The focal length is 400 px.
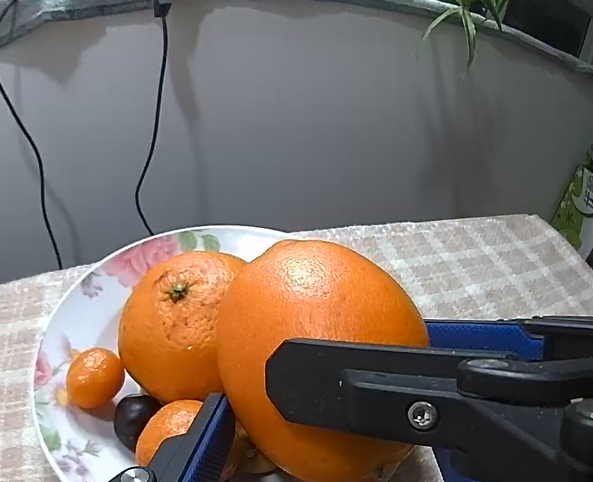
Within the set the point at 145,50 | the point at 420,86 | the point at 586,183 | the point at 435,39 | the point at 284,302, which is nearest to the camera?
the point at 284,302

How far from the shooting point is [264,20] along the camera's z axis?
35.0cm

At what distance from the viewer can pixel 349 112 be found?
444 mm

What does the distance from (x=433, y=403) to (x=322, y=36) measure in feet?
1.320

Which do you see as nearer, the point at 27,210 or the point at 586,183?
the point at 27,210

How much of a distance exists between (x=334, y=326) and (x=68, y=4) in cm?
35.9

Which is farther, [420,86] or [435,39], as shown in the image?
[420,86]

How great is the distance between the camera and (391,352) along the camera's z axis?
2.66 inches

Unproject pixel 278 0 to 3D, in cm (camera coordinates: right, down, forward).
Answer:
(-2.3, -23.8, 34.1)

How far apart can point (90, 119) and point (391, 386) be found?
39.3cm

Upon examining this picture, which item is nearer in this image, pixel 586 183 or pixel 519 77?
pixel 519 77

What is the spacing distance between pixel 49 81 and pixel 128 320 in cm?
30.2

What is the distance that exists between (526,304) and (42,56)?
47.0cm

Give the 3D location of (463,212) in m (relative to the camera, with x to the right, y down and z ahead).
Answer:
(0.271, -0.052, 0.611)

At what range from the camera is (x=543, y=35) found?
1.291m

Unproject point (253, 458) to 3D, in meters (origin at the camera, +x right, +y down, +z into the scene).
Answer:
(-0.018, 0.082, 0.136)

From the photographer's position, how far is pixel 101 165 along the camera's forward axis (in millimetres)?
381

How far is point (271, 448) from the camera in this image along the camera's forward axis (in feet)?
0.310

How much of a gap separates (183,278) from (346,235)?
0.569 feet

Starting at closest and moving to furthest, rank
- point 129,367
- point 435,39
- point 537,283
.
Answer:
point 129,367 < point 537,283 < point 435,39

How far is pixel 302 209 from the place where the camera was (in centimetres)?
50.5

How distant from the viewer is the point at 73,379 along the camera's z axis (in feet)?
0.450

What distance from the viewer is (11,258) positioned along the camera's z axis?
38.9cm
